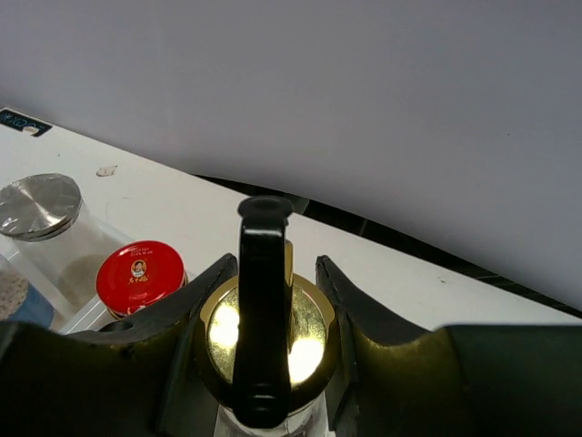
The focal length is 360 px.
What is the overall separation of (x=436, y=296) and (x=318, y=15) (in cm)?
34.0

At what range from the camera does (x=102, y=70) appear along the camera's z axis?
1.629 feet

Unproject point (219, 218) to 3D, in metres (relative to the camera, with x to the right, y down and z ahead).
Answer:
(-0.099, -0.007, 0.493)

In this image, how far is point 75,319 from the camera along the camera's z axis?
31.0 cm

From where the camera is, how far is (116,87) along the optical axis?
1.676ft

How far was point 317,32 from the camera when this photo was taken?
1.160ft

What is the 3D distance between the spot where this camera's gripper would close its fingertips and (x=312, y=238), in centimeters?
33.1

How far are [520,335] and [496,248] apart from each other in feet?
1.590

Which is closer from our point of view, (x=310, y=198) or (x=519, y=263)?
(x=519, y=263)

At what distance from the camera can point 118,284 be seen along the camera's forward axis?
0.269 meters

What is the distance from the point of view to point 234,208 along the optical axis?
0.508 metres

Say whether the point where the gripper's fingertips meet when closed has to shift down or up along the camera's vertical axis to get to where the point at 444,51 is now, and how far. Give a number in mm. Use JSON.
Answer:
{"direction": "up", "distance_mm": 173}

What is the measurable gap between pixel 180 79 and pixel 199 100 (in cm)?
3.4

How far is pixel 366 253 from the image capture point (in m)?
0.470

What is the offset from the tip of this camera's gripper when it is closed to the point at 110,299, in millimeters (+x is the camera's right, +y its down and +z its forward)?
(-128, 40, 112)

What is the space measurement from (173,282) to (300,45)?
0.271 m

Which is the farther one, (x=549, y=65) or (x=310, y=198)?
(x=310, y=198)

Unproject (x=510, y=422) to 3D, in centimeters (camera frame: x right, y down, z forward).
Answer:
(1.8, 1.6, 2.9)

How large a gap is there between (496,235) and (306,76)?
0.988ft

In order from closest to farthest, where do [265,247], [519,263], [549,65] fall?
1. [265,247]
2. [549,65]
3. [519,263]

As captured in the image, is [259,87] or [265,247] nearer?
[265,247]

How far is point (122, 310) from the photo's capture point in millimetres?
256

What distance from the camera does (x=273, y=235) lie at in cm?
8.2

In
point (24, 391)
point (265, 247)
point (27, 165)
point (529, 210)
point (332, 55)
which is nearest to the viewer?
point (24, 391)

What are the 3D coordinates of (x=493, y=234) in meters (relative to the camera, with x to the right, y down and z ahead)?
(0.252, 0.013, 0.441)

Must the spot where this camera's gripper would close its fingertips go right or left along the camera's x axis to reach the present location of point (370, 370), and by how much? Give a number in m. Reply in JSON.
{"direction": "right", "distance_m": 0.018}

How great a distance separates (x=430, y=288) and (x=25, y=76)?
0.683 meters
